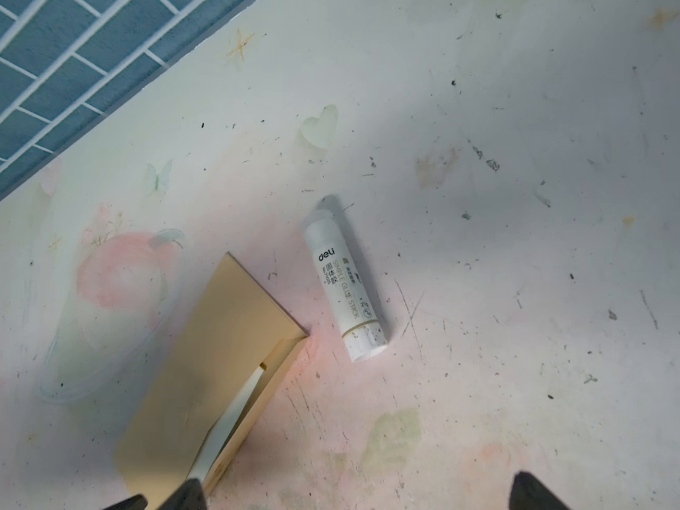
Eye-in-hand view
If I nudge the envelope at (x=242, y=333) closer to the frosted cap at (x=367, y=339), which way does it travel in the photo, left or right?
right
Suppose a detector swapped the horizontal pixel positions of the envelope at (x=242, y=333) and the frosted cap at (x=367, y=339), with x growing rightward. Would the x-value it gives the envelope at (x=242, y=333) be too small or too large?
too large
